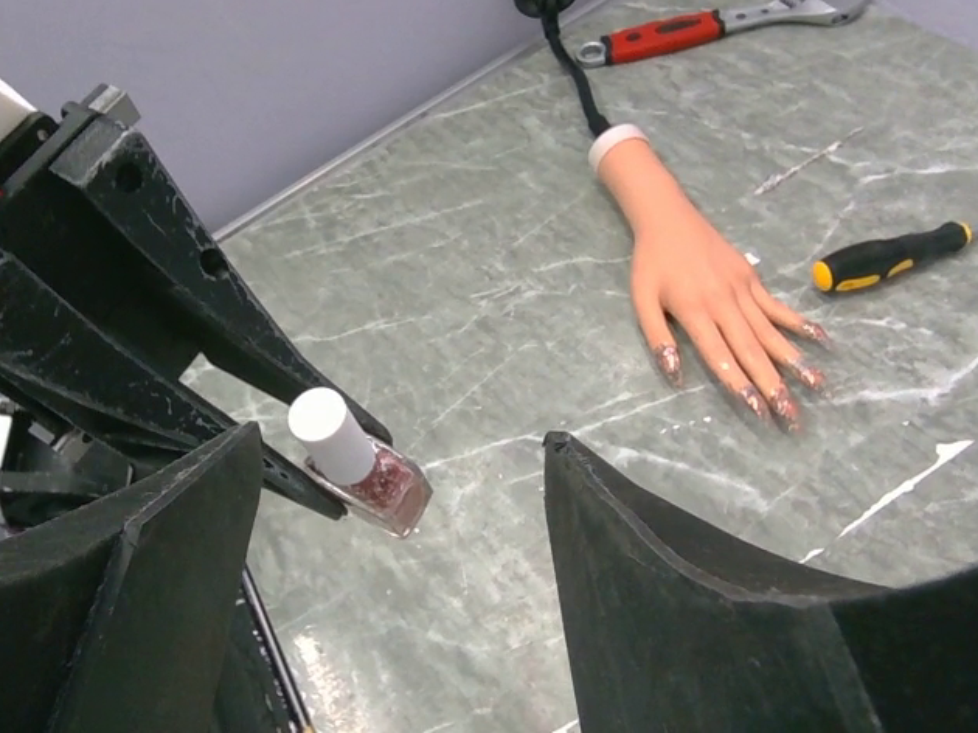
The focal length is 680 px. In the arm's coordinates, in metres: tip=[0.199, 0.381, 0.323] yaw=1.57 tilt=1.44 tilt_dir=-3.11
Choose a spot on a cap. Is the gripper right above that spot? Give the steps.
Cap: pixel (323, 426)
Spot straight below the gripper: (558, 658)
Error right in the image ≈ -0.025 m
Error up in the image ≈ 0.014 m
Image right, in the arm's axes = (cos(yaw), sin(yaw)) = (cos(1.57), sin(1.57)) = (0.001, 1.000)
Image up, in the arm's axes = (-sin(yaw), cos(yaw)) = (-1.000, 0.001)
Move = error right × image right + error up × image up = -0.025 × (0.001, 1.000) + 0.014 × (-1.000, 0.001) = (-0.014, -0.025) m
New position = tip + move = (0.199, 0.381) + (-0.014, -0.025) = (0.185, 0.356) m
Length of the move = √((-0.014)² + (-0.025)²) = 0.029 m
Lined up (within 0.02 m)? 0.029 ≥ 0.02, so no
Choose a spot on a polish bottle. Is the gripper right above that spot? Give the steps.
Polish bottle: pixel (360, 468)
Spot straight below the gripper: (558, 658)
Error right in the image ≈ -0.024 m
Error up in the image ≈ 0.012 m
Image right, in the arm's axes = (cos(yaw), sin(yaw)) = (cos(1.57), sin(1.57)) = (0.001, 1.000)
Image up, in the arm's axes = (-sin(yaw), cos(yaw)) = (-1.000, 0.001)
Move = error right × image right + error up × image up = -0.024 × (0.001, 1.000) + 0.012 × (-1.000, 0.001) = (-0.012, -0.024) m
New position = tip + move = (0.199, 0.381) + (-0.012, -0.024) = (0.187, 0.357) m
Length of the move = √((-0.012)² + (-0.024)²) = 0.027 m
Lined up (within 0.02 m)? 0.027 ≥ 0.02, so no
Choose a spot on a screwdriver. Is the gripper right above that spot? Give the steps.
Screwdriver: pixel (863, 263)
Spot straight below the gripper: (558, 658)
Error right in the image ≈ 0.232 m
Error up in the image ≈ 0.230 m
Image right, in the arm's axes = (cos(yaw), sin(yaw)) = (cos(1.57), sin(1.57)) = (0.001, 1.000)
Image up, in the arm's axes = (-sin(yaw), cos(yaw)) = (-1.000, 0.001)
Move = error right × image right + error up × image up = 0.232 × (0.001, 1.000) + 0.230 × (-1.000, 0.001) = (-0.230, 0.232) m
New position = tip + move = (0.199, 0.381) + (-0.230, 0.232) = (-0.031, 0.613) m
Length of the move = √((-0.230)² + 0.232²) = 0.327 m
Lined up (within 0.02 m)? 0.327 ≥ 0.02, so no
